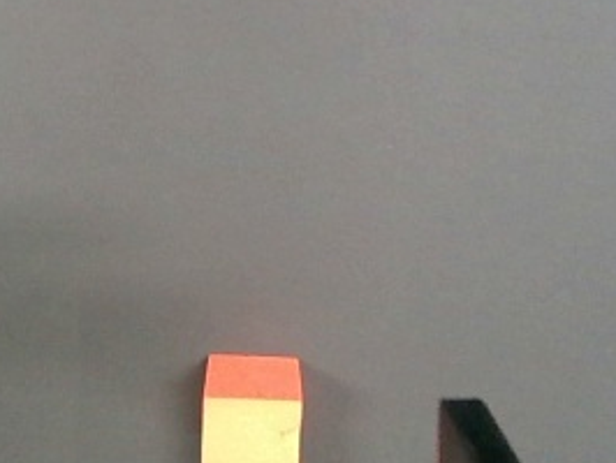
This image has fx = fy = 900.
Q1. What's the 3D distance the point at (114,56) to the point at (387,172)? Answer in a sentence.
A1. My estimate is 7.4 inches.

Q2. Give the depth of the point at (387,172) relative to the camera. Tell me briefly.
A2. Roughly 22.9 inches from the viewpoint.

Q3. Could you estimate how far the point at (209,443) is from the camera? Tell me briefly.
A3. About 22.3 inches from the camera.

Q4. Along the viewing direction, how far away is the point at (568,450)? Tell me briefly.
A4. Approximately 25.3 inches.

Q5. How far into the scene is the point at (515,304), counting from the camera? Answer in a sentence.
A5. The camera is 24.1 inches from the point at (515,304).

